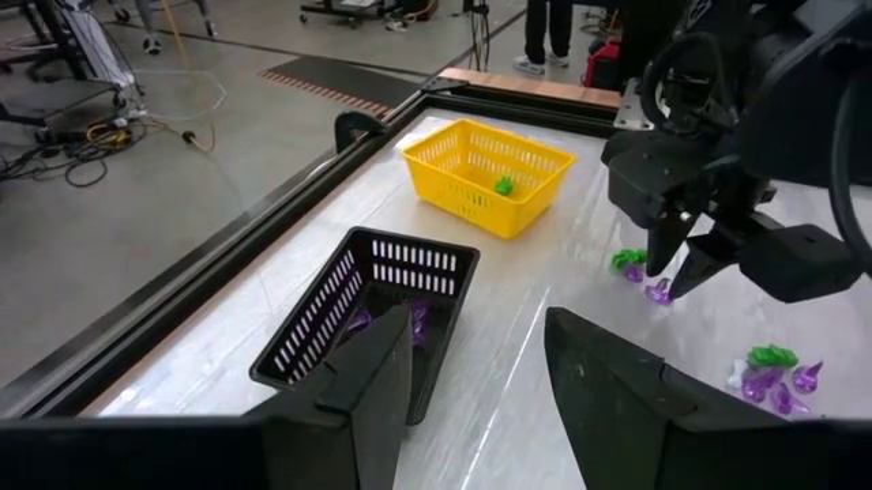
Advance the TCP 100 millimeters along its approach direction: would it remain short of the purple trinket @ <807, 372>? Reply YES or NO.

YES.

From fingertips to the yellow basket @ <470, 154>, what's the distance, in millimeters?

It measures 447 millimeters.

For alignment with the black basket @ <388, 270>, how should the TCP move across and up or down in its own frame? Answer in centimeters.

It's 5.5 centimeters to the left and 9.3 centimeters down.

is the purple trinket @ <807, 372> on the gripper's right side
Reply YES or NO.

YES.

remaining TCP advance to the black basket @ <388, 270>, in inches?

10.1 inches in the pointing direction.

